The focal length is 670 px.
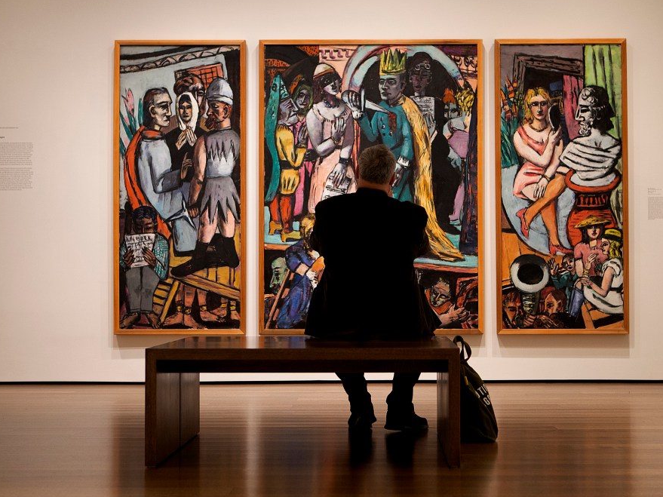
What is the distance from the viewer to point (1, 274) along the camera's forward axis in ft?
21.3

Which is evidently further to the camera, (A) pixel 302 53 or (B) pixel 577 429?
(A) pixel 302 53

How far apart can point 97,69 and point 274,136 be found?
183 centimetres

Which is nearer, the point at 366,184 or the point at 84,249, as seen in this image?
the point at 366,184

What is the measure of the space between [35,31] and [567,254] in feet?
18.0

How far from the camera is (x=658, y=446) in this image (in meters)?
3.49

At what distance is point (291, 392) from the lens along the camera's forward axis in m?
5.67

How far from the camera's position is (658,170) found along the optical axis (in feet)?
20.2

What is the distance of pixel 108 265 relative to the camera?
6.44 meters

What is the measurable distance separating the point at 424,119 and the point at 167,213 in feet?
8.41

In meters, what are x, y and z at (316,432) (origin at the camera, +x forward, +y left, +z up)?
(3.95, 0.09, -1.09)

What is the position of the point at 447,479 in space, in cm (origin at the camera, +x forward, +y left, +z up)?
(289, -51, -102)

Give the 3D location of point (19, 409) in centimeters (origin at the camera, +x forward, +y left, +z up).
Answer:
(501, 228, -118)

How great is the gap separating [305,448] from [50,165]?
4.32m

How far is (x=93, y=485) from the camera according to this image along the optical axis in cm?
294

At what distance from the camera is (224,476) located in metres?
3.02

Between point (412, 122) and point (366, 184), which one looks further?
point (412, 122)

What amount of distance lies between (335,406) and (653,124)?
4041 mm

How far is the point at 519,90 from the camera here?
6.24 metres

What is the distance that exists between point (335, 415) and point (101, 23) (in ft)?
14.7

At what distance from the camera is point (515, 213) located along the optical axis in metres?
6.17
